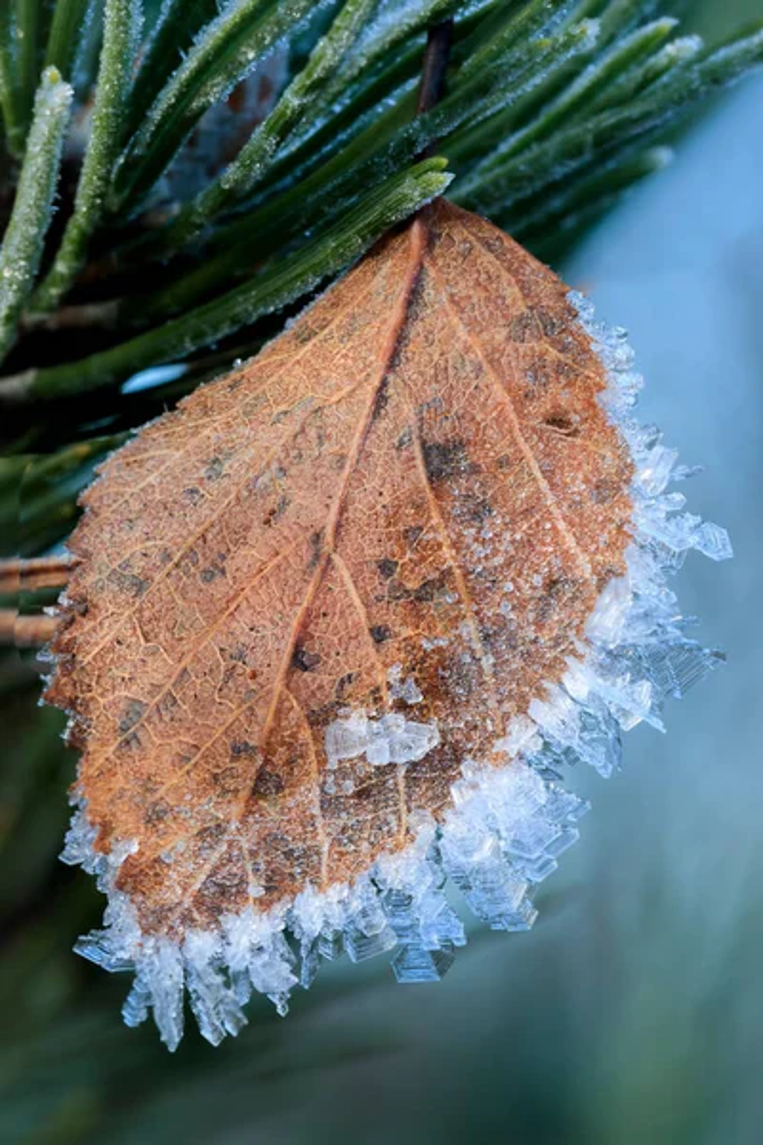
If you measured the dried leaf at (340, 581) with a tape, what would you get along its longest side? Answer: 1.4 in
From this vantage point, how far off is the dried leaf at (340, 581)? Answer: 2.6 in
